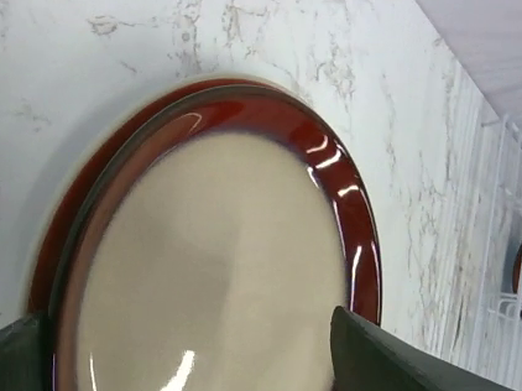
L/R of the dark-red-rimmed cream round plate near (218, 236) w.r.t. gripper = Right
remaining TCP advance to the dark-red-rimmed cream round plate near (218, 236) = 0.07 m
